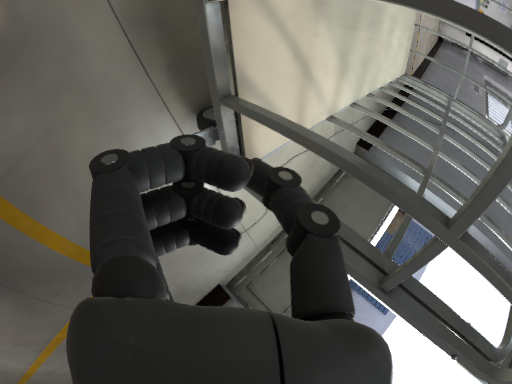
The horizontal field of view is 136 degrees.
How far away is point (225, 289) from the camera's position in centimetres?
108.4

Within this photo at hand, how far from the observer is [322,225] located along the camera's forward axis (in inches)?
3.54

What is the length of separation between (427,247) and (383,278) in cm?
12.1

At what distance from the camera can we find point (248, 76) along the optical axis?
299 mm

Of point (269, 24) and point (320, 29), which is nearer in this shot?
point (269, 24)

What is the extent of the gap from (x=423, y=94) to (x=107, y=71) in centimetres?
244.1

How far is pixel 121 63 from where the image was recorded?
27.6 cm

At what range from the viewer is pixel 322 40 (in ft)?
1.15

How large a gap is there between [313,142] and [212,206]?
15.5 centimetres

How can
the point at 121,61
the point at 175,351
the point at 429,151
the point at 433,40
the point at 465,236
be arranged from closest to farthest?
1. the point at 175,351
2. the point at 465,236
3. the point at 121,61
4. the point at 429,151
5. the point at 433,40

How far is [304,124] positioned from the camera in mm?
483

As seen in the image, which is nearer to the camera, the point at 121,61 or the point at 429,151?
the point at 121,61

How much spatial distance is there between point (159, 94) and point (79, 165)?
0.21m

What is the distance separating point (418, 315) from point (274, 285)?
97.6cm

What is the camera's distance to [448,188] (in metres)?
0.36

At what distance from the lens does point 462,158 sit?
1105 mm

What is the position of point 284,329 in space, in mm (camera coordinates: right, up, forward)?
(5, -25, 34)

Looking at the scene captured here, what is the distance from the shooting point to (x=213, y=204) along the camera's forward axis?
0.10 m

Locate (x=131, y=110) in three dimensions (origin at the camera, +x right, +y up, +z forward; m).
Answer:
(-0.238, 0.156, 0.343)

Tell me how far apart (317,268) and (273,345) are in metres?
0.05

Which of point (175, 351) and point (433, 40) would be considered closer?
point (175, 351)

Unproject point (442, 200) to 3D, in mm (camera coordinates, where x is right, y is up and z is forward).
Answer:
(1191, -54, 1011)

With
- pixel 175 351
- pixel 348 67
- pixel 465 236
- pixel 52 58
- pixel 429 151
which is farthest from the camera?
pixel 429 151
